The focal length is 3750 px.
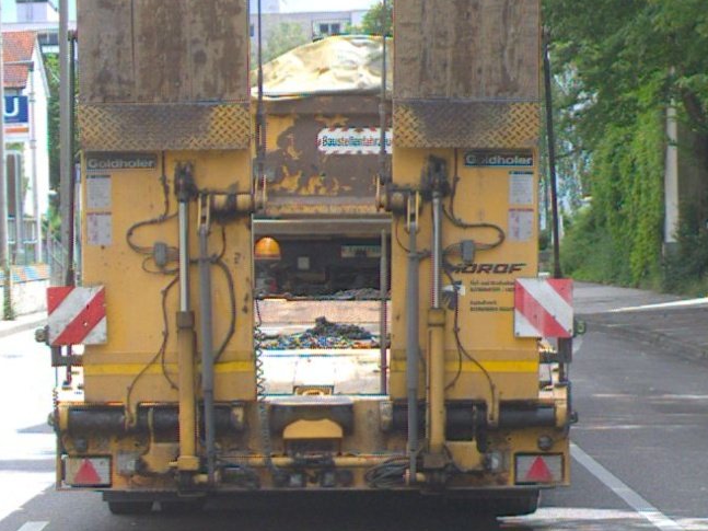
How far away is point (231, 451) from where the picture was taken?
17.9 metres

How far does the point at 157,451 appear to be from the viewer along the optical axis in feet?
59.2

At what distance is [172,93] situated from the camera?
17.7 metres

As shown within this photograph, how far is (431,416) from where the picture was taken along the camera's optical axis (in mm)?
18017

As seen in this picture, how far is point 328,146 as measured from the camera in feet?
95.0

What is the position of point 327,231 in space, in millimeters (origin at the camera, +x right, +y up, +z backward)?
(-206, 263, -28904)

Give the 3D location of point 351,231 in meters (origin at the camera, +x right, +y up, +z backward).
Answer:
(-0.02, 0.26, -28.88)

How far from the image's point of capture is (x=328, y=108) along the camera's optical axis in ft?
95.0

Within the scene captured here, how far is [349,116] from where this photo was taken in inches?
1140

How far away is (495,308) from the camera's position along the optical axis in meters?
17.8

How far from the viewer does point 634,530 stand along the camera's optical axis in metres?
19.5
